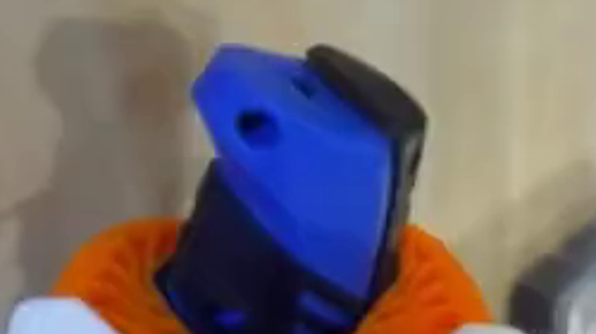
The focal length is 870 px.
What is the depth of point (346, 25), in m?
0.27
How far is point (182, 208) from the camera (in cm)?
24.1
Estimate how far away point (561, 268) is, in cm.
44.0
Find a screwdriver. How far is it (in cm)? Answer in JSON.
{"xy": [301, 211], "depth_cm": 16.0}
